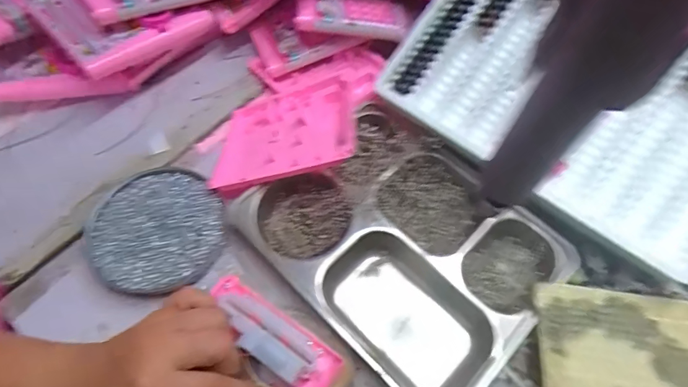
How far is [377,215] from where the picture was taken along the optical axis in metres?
0.426

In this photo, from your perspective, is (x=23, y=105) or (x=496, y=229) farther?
(x=23, y=105)

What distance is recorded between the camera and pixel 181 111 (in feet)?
1.694

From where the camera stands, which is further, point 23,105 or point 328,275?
point 23,105

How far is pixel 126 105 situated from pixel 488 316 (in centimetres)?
48.8

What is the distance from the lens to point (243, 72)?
0.547 m

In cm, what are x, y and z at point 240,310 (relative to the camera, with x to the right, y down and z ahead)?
(-8.7, 9.8, 35.1)

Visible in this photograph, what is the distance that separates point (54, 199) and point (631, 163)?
600 mm

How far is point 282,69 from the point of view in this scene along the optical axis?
1.734 ft

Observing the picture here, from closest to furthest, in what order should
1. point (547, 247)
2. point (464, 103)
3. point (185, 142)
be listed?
point (547, 247) < point (464, 103) < point (185, 142)

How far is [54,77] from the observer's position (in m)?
0.487

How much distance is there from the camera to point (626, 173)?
39.6 centimetres

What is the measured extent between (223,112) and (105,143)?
145mm

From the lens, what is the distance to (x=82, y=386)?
27.7 cm

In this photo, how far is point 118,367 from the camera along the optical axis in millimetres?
278

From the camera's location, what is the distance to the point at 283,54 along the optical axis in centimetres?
53.4

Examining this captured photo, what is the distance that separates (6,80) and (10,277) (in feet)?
0.781

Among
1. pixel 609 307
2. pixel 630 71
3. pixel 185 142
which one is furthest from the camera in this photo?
pixel 185 142

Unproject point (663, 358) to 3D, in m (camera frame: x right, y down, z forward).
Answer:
(0.267, 0.138, 0.348)

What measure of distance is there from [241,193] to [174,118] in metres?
0.160

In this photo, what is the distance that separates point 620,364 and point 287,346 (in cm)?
27.6

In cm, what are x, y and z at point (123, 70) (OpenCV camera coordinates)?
(-25.9, -14.5, 49.0)
